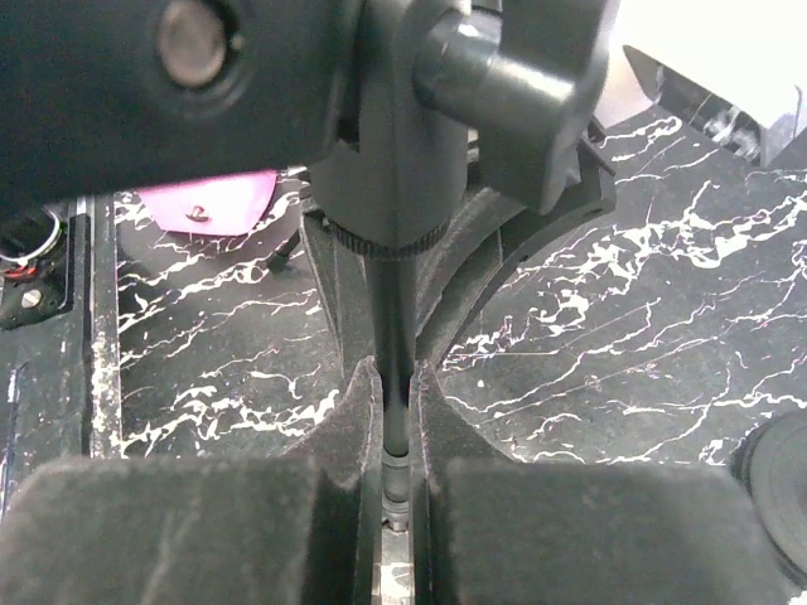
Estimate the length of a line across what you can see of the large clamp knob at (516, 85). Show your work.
Actual span ≈ 2.3 cm
Edge pixels: (420, 54), (593, 111)
Span in the image = √((593 - 420)² + (111 - 54)²) = 182 px
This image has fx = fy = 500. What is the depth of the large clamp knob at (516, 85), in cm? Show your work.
Distance from the camera = focal length · actual span / span in the image = 500 · 2.3 / 182 = 6.3 cm
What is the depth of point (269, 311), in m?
0.438
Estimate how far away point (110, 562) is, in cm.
3.0
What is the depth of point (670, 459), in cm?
33.1
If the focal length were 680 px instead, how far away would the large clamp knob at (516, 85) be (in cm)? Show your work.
Distance from the camera = focal length · actual span / span in the image = 680 · 2.3 / 182 = 8.6 cm
